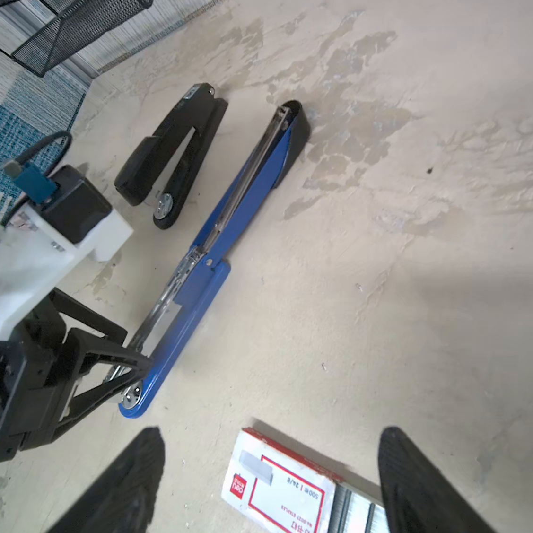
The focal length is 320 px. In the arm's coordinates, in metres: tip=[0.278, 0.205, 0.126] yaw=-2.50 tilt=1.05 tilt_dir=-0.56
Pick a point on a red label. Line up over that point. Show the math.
Red label: at (239, 483)
Spot straight below the gripper: (371, 447)
Error right in the picture ≈ -0.080 m
Error up in the picture ≈ -0.019 m
Picture right, in the arm's axes = (cos(yaw), sin(yaw)) = (cos(-2.50), sin(-2.50)) = (-0.801, -0.598)
Picture up, in the arm's axes = (-sin(yaw), cos(yaw)) = (0.598, -0.801)
Move = error right · picture right + error up · picture up = -0.080 · (-0.801, -0.598) + (-0.019) · (0.598, -0.801) = (0.053, 0.063) m
Target = tip + move = (0.278, 0.205) + (0.053, 0.063) = (0.331, 0.268) m
Length of the move = √(0.053² + 0.063²) = 0.082 m
Lined up to begin with (within 0.02 m)? 0.082 ≥ 0.02, so no
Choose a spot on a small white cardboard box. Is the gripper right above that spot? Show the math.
Small white cardboard box: at (280, 489)
Spot straight below the gripper: (371, 447)
Error right in the picture ≈ -0.051 m
Error up in the picture ≈ -0.020 m
Picture right, in the arm's axes = (cos(yaw), sin(yaw)) = (cos(-2.50), sin(-2.50)) = (-0.801, -0.598)
Picture up, in the arm's axes = (-sin(yaw), cos(yaw)) = (0.598, -0.801)
Move = error right · picture right + error up · picture up = -0.051 · (-0.801, -0.598) + (-0.020) · (0.598, -0.801) = (0.029, 0.047) m
Target = tip + move = (0.278, 0.205) + (0.029, 0.047) = (0.307, 0.252) m
Length of the move = √(0.029² + 0.047²) = 0.055 m
Lined up (within 0.02 m)? 0.055 ≥ 0.02, so no
